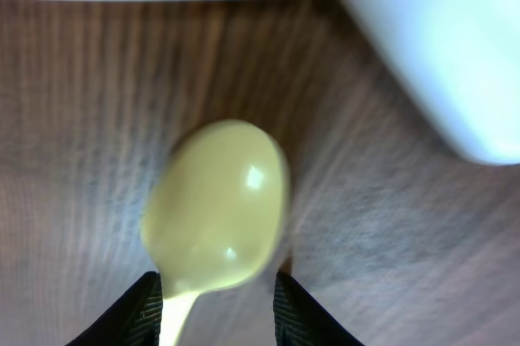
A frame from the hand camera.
- Euclidean distance to the yellow spoon from fingertips: 0.029m
